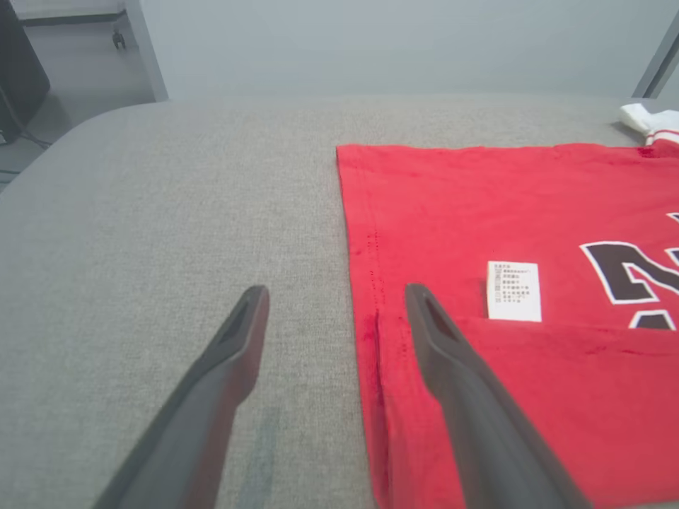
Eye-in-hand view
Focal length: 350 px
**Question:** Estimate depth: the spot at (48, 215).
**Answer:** 10.0 in.

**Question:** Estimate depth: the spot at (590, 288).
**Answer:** 7.6 in.

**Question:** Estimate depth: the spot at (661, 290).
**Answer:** 7.6 in.

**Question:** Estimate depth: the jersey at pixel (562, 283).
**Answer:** 7.8 in.

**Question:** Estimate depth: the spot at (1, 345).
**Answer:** 7.2 in.

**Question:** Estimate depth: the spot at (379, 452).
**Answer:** 5.8 in.

